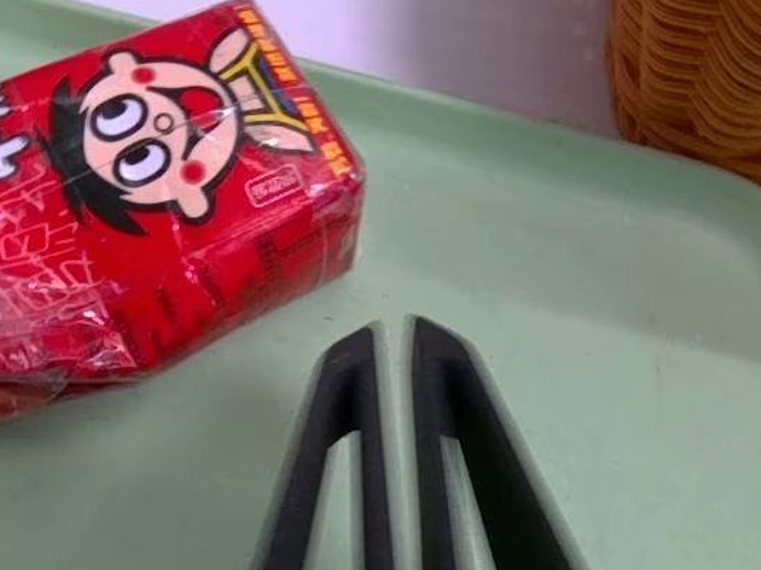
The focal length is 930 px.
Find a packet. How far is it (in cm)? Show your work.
Pixel: (73, 211)
Endpoints: (33, 68), (139, 379)
Span in the image = √((139 − 33)² + (379 − 68)²) = 329 px
Actual span ≈ 5.7 cm
Depth = focal length × actual span / span in the image = 930 × 5.7 / 329 = 16.1 cm
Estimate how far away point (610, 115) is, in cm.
23.0
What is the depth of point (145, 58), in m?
0.16
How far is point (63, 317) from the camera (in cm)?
15.3
